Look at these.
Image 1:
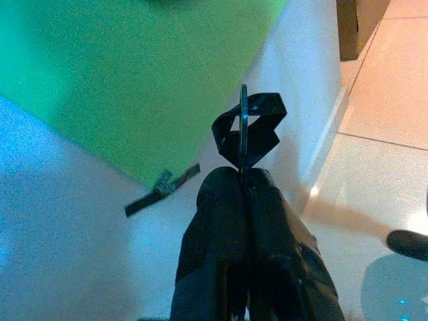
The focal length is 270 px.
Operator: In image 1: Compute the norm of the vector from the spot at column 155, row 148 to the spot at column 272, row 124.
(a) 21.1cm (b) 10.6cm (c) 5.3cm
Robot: a
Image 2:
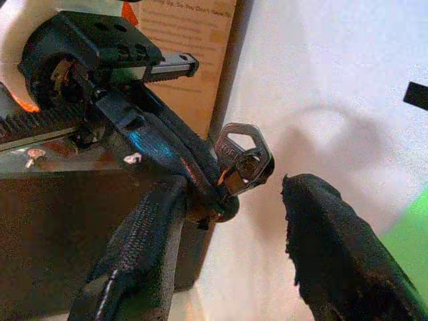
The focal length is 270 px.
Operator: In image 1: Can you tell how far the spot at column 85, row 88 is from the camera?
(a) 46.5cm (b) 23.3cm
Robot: b
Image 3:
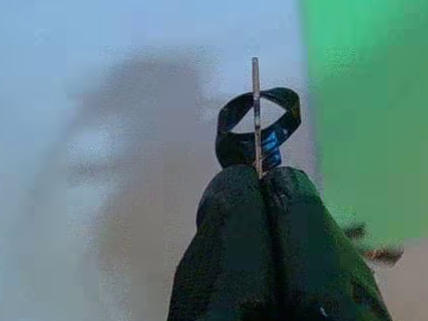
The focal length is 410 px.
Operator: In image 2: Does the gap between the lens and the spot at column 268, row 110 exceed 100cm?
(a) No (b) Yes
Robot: a
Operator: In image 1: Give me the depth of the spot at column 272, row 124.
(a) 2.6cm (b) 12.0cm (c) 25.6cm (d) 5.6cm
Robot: b
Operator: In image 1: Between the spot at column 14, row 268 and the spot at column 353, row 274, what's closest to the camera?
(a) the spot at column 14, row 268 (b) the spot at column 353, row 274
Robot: a
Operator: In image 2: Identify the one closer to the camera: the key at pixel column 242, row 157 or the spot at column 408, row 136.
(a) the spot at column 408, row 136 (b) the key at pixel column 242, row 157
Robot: b
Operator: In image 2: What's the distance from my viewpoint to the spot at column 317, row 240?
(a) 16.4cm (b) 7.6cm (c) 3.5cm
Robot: b
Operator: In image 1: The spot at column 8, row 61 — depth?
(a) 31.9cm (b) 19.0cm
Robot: b
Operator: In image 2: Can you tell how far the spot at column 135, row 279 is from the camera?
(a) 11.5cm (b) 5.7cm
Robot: b
